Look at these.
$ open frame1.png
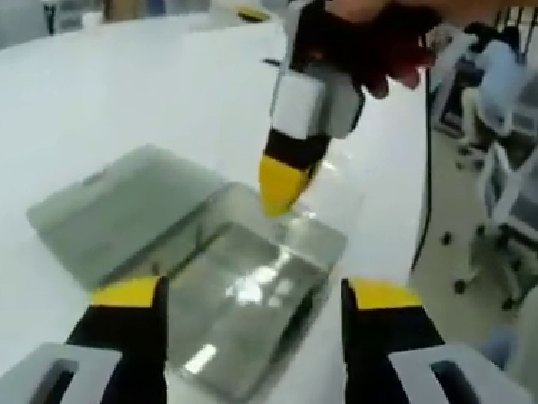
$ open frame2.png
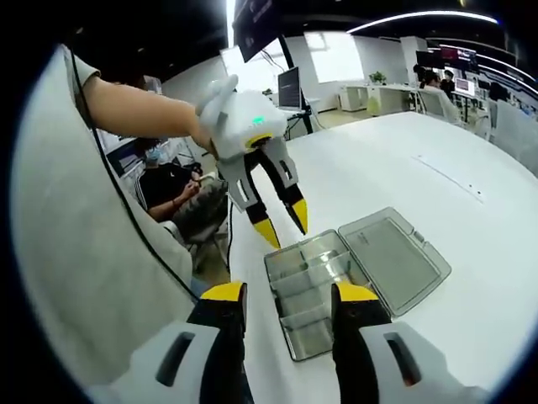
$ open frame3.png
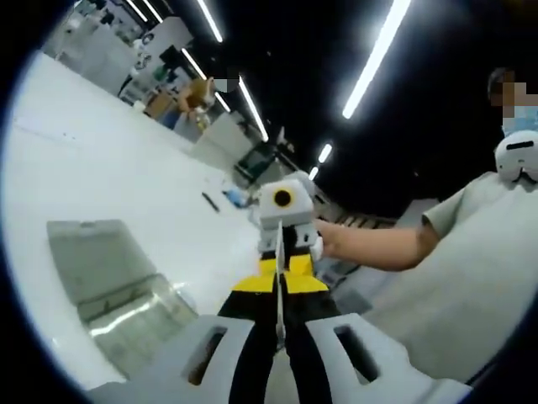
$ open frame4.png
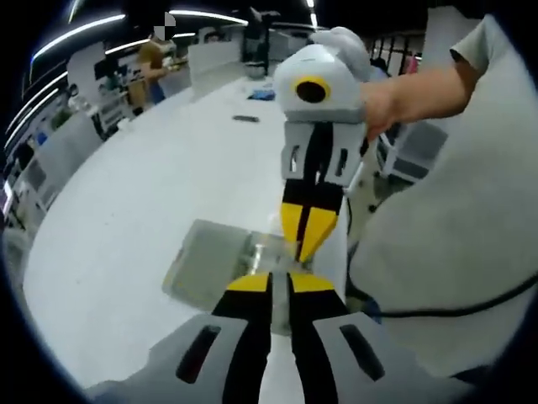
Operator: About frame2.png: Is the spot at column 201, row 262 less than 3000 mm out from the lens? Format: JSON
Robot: {"estimate": true}
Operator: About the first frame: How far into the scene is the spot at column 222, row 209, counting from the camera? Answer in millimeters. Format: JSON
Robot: {"estimate_mm": 283}
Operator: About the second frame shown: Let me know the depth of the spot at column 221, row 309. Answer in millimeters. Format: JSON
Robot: {"estimate_mm": 72}
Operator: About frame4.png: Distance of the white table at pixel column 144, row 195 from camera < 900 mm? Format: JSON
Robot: {"estimate": true}
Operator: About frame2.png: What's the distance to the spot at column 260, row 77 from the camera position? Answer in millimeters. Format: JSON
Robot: {"estimate_mm": 3433}
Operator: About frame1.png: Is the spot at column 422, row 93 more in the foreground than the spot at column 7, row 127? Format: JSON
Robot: {"estimate": false}
